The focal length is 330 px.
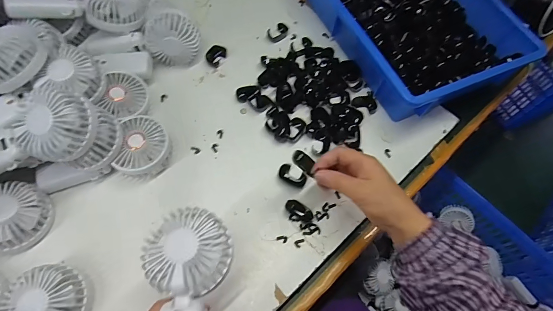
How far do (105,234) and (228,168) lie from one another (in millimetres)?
190

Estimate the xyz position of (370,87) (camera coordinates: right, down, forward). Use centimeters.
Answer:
(16.6, -11.9, 57.6)

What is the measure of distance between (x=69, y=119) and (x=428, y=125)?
530mm

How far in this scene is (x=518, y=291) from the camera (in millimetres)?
971

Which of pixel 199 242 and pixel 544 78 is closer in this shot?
pixel 199 242

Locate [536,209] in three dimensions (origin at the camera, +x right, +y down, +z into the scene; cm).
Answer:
(118.4, 24.7, 149.0)

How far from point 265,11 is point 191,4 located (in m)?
0.152

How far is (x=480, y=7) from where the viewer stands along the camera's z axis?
24.32 inches

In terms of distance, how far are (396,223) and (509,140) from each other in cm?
153.2

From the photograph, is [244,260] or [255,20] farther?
[255,20]

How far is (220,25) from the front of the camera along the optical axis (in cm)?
65.1

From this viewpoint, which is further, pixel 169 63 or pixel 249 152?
pixel 169 63

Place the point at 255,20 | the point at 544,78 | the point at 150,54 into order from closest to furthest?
the point at 150,54
the point at 255,20
the point at 544,78

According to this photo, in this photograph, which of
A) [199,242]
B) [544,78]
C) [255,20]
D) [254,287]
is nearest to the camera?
[199,242]

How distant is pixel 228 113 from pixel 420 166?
1.062ft

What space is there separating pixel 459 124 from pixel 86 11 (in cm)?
64.7

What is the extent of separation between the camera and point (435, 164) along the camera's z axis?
0.552 meters

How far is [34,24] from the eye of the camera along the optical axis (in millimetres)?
485

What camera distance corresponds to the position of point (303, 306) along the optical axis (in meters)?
0.445

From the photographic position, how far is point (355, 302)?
0.567 m

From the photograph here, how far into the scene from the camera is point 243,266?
17.32 inches

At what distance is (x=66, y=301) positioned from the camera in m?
0.374

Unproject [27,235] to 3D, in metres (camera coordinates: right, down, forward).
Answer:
(-0.319, 0.103, 0.420)
